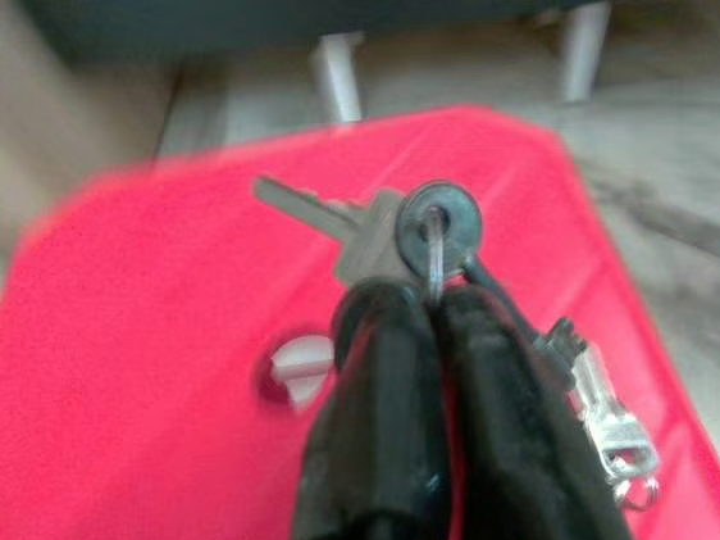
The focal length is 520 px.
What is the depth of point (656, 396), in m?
0.171
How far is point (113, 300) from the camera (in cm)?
21.8
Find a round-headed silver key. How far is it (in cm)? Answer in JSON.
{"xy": [440, 195], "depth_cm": 10.7}
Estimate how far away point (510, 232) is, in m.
0.217
